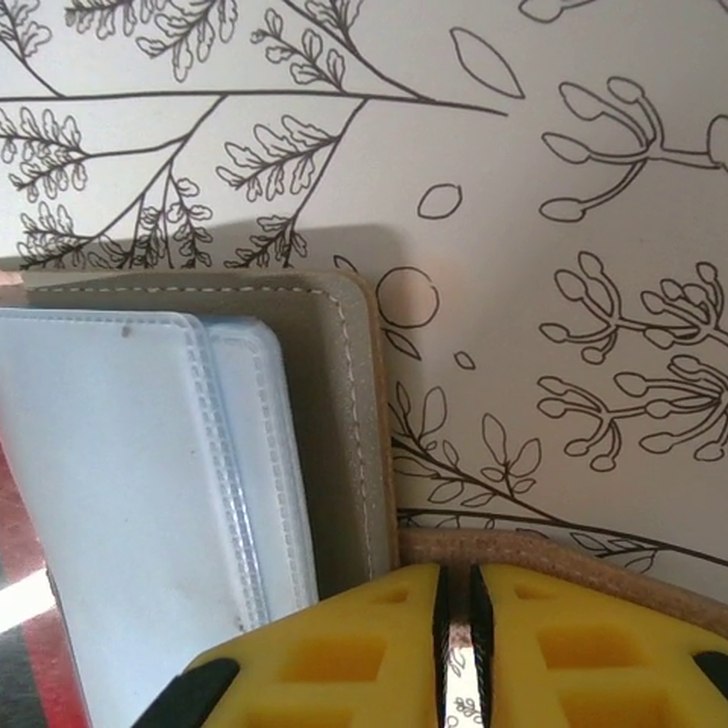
(1) Sideways move to line up with the red credit card, please. Answer in m. No need to be exact. Just the number. Count left as positive.
Solution: 0.09
(2) Report the distance the red credit card lies ahead of the fingertips along the gripper's heading. Answer in m. No need to be exact. Just the number.
Solution: 0.01
